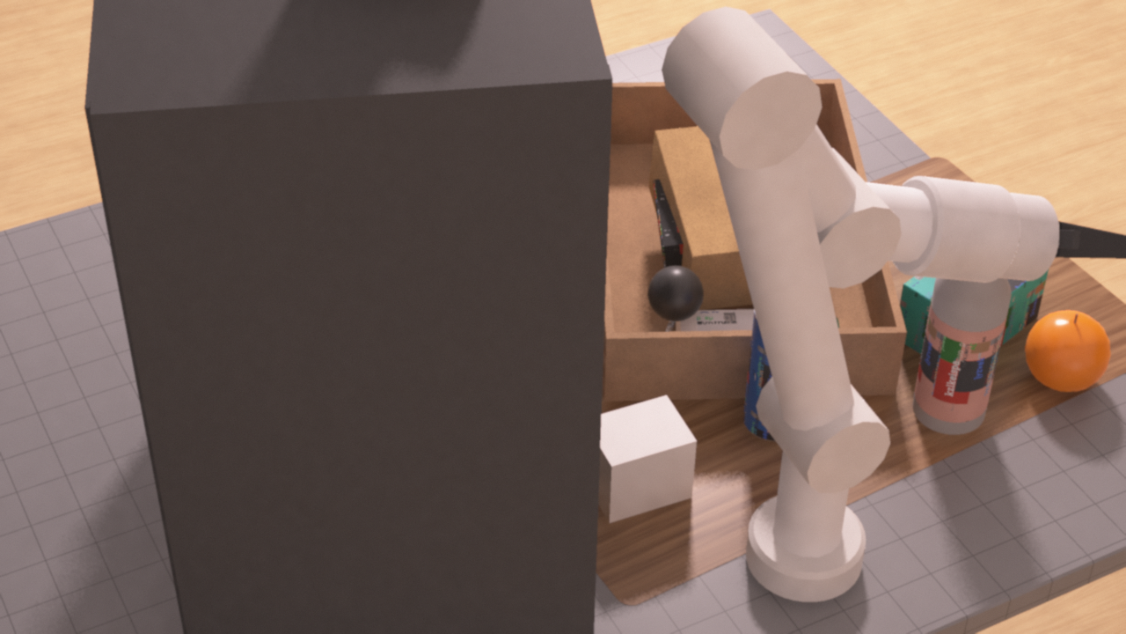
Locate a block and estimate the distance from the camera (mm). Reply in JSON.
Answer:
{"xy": [644, 459], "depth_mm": 1574}

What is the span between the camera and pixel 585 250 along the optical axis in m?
1.206

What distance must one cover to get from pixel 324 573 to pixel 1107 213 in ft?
6.285

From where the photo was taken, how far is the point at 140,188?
3.703 ft

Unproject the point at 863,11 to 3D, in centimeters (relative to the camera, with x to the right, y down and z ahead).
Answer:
(52.4, -53.3, 338.2)

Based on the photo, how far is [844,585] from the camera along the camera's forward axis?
154.3 centimetres

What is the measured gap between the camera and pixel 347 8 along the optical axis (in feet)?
3.853

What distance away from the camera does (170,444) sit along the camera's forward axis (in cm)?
126.9

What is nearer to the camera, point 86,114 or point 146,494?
point 86,114

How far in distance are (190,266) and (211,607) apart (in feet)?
1.040

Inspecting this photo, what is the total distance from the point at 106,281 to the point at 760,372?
635 mm

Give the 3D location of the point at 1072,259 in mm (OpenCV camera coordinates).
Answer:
(759, -86, 2887)

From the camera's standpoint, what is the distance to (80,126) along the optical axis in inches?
122.31

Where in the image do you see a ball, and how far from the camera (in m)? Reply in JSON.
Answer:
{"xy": [676, 293], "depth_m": 1.687}

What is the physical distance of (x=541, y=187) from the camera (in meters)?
1.168

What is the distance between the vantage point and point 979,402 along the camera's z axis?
1.671m

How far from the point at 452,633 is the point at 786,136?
47.1cm

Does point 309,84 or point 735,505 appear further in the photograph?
point 735,505
